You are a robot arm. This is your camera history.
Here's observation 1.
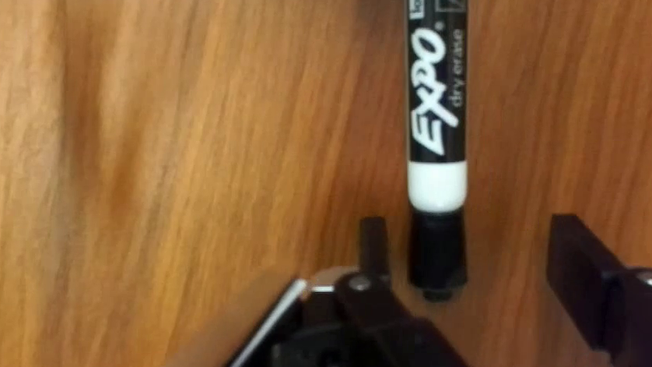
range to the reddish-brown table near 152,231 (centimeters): 17
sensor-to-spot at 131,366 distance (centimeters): 18
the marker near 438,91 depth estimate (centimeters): 14
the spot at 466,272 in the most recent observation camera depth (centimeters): 16
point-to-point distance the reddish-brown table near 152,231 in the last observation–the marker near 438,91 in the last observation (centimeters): 9
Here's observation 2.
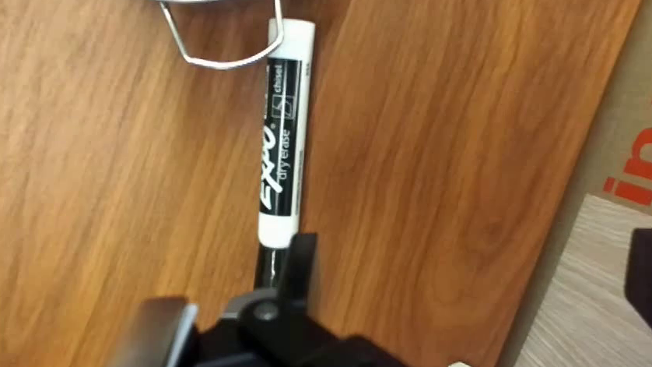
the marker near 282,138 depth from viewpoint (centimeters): 23
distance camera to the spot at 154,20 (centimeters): 23
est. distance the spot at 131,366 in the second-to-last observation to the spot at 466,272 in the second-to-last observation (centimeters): 10
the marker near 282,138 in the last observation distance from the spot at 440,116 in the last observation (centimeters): 7
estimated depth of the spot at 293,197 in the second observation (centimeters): 24
